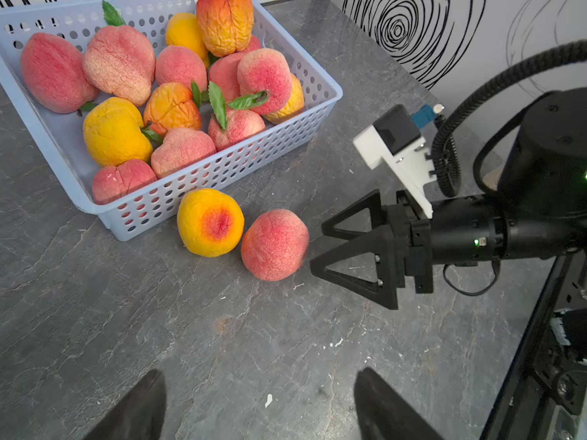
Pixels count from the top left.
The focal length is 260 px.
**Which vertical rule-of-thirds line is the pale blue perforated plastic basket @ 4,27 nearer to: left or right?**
left

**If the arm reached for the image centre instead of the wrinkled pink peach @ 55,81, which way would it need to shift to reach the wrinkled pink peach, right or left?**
left

